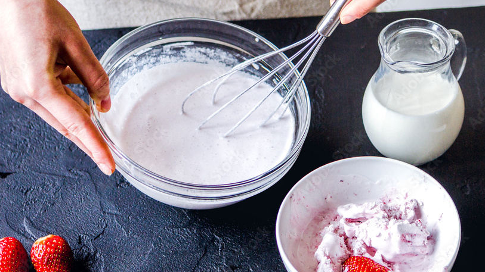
> 4.4 cm of clearance, enough for the glass pitcher at (415, 91)? Return JSON.
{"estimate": false}
